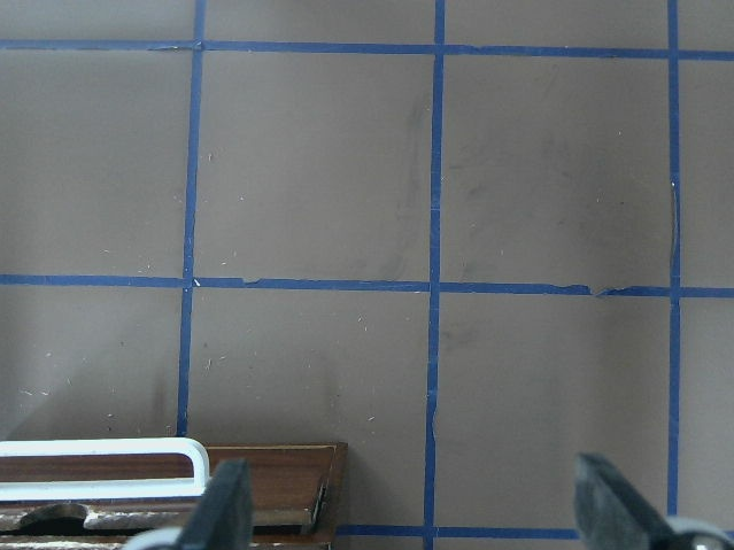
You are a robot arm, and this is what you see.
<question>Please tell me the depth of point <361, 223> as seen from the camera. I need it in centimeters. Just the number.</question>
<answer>53</answer>
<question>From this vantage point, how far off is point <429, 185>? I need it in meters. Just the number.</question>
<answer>0.53</answer>
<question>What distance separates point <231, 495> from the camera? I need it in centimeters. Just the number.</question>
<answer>13</answer>
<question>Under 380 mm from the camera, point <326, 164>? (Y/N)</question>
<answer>N</answer>
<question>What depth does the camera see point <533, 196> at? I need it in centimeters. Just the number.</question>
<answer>53</answer>
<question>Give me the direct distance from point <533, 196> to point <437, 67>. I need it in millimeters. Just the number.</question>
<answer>161</answer>
